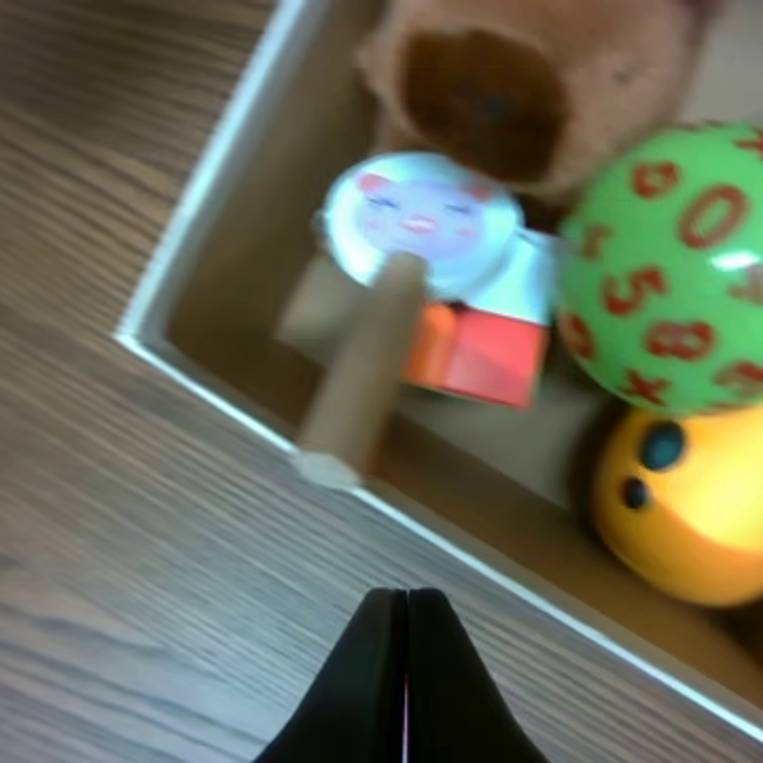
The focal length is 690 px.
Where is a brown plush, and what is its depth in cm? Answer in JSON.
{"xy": [524, 85], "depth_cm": 13.7}
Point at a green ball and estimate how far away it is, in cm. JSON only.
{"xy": [713, 234], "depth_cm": 13.1}
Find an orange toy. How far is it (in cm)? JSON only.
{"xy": [723, 533], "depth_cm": 17.5}
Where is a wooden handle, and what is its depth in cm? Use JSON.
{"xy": [355, 395], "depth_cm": 14.8}
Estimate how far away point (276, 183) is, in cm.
17.6
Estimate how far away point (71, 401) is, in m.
0.27
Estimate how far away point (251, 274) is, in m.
0.20
